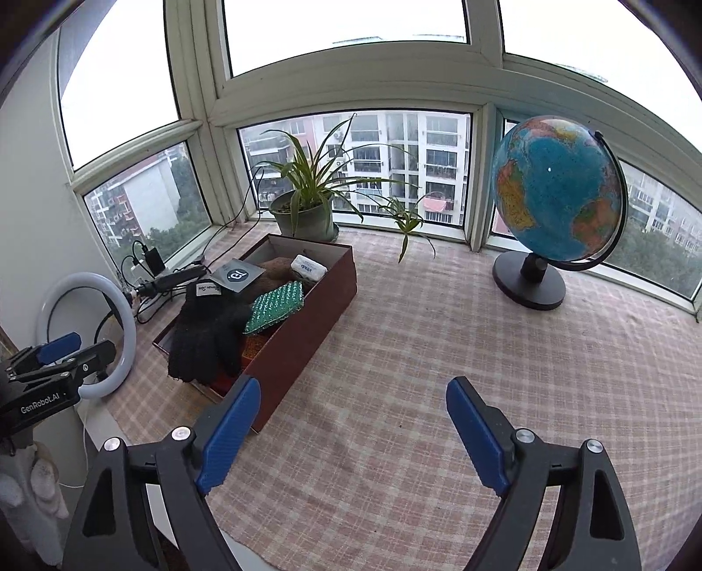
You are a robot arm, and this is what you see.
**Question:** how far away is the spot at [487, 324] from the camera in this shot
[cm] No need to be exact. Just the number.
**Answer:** 42

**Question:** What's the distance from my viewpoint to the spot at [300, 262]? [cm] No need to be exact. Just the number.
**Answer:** 39

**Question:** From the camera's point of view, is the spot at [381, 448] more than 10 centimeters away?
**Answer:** Yes

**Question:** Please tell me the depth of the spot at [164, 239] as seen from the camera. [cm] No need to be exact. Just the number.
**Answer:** 63

